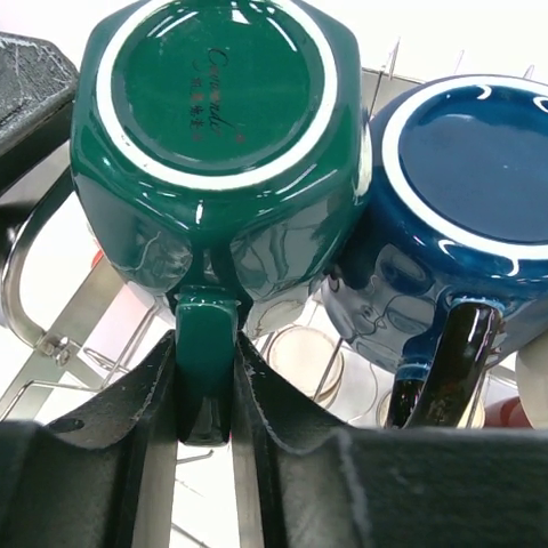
Looking through the wrist camera, on which side of the gripper would you not find the navy mug seen at (x=458, y=265): right or left?
Answer: left
After rotating the picture a whole turn, is the navy mug seen at (x=458, y=265) on the right or left of the teal mug seen at (x=222, y=143)?
Answer: right
